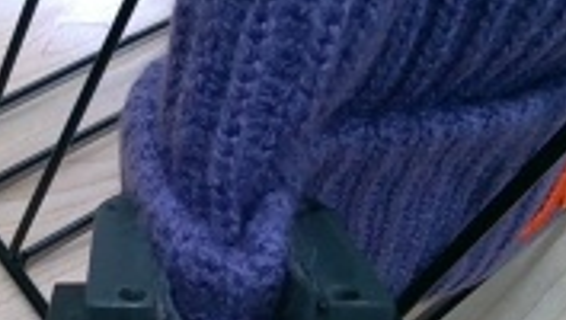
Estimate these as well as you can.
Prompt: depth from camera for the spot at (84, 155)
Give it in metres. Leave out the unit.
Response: 0.245

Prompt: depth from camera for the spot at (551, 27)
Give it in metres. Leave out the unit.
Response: 0.098

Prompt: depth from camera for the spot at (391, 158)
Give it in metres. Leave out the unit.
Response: 0.101

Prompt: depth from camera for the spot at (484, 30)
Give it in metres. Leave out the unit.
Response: 0.094

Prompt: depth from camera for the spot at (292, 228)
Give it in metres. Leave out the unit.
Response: 0.091

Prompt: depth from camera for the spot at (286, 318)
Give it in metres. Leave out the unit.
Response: 0.087

